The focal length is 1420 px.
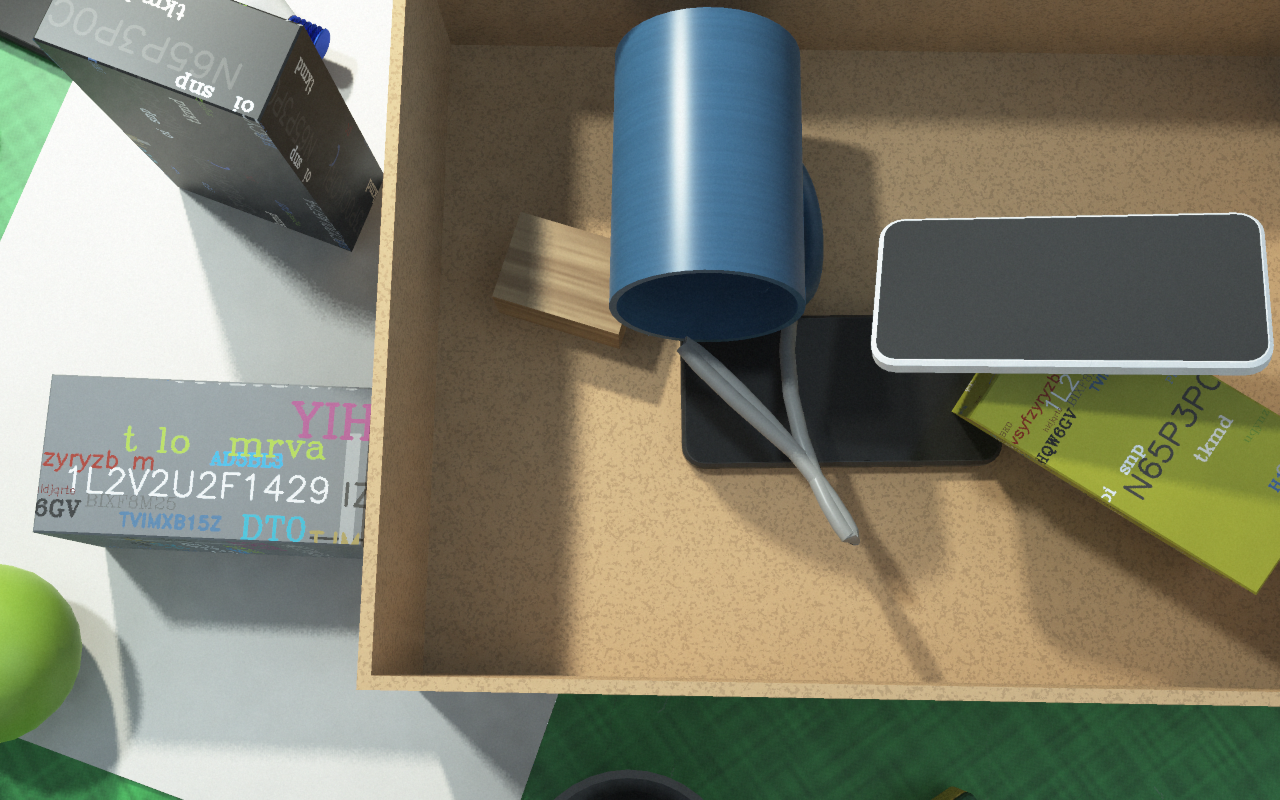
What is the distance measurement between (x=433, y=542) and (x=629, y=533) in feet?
0.283

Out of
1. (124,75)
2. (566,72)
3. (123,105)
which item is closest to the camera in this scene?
(124,75)

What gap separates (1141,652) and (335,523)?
1.137ft

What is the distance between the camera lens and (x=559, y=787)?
608mm

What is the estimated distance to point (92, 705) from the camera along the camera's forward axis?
0.614m

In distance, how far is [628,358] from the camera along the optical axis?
637mm

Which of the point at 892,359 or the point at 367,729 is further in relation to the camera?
the point at 367,729

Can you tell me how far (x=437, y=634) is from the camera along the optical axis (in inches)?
24.23

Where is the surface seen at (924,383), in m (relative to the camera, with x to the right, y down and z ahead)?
(0.126, -0.007, 0.626)

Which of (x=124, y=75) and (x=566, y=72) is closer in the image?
(x=124, y=75)

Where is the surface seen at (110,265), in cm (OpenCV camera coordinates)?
(-24.3, -6.2, 65.0)

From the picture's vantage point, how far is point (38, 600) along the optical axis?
1.882 feet

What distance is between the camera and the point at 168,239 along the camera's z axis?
65.2cm

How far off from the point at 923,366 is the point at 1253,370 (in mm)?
115

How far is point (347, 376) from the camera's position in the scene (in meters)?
0.640

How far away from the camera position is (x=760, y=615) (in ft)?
2.022

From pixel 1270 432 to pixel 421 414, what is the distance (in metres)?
0.336

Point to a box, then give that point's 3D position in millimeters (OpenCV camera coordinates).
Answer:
(223, 106), at (-146, -103, 495)
